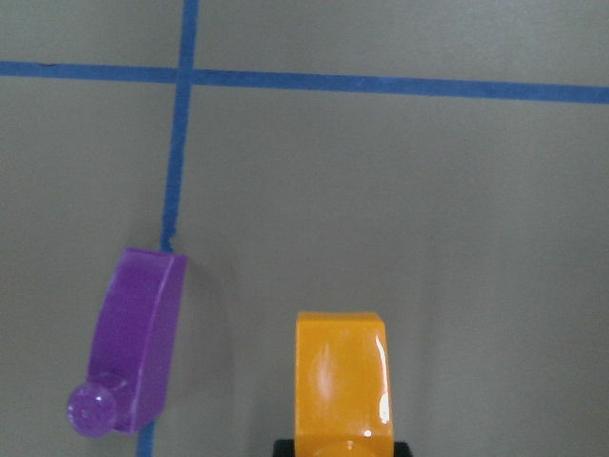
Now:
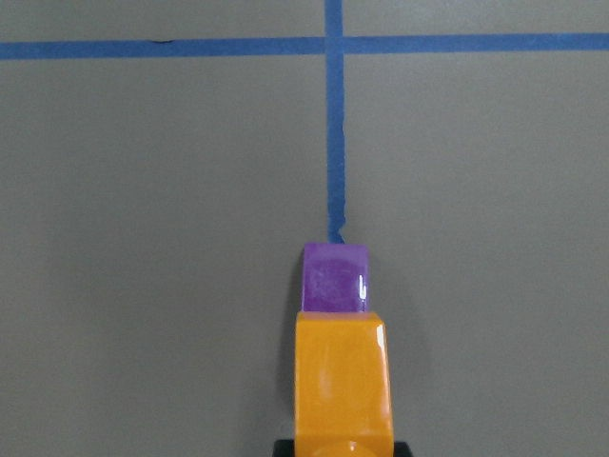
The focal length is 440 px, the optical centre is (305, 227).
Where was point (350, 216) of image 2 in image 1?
[179, 227]
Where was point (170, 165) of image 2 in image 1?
[41, 169]
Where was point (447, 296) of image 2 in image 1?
[252, 305]
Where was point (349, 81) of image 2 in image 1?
[193, 109]
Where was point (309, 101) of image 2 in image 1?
[158, 124]
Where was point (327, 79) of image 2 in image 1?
[175, 106]
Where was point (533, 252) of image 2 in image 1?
[332, 275]
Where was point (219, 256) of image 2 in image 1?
[70, 249]
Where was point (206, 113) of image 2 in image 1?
[73, 128]
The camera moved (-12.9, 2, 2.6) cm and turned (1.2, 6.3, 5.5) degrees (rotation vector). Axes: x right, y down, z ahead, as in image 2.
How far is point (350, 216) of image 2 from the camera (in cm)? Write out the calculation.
Same point in image 1: (179, 227)
Lens distortion: small
With the camera's turn undone = (179, 227) rotated by (-1.2, -6.3, -5.5) degrees = (126, 251)
Shift in x = 126 − 350 = -224 px
Pixels from centre = 126 − 305 = -179 px
Depth = (focal length × move right − pixels from centre × move ahead) ÷ shift = (440 × (-12.9) − (-179) × 2.6) ÷ (-224) = (-5676 − (-465.4)) ÷ (-224) = -5210.6 ÷ (-224) = 23.3 cm
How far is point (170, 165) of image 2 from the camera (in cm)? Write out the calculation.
Same point in image 1: (41, 169)
Lens distortion: small
With the camera's turn undone = (41, 169) rotated by (-1.2, -6.3, -5.5) degrees = (-33, 204)
Shift in x = -33 − 170 = -203 px
Pixels from centre = -33 − 305 = -338 px
Depth = (focal length × move right − pixels from centre × move ahead) ÷ shift = (440 × (-12.9) − (-338) × 2.6) ÷ (-203) = (-5676 − (-878.8)) ÷ (-203) = -4797.2 ÷ (-203) = 23.6 cm
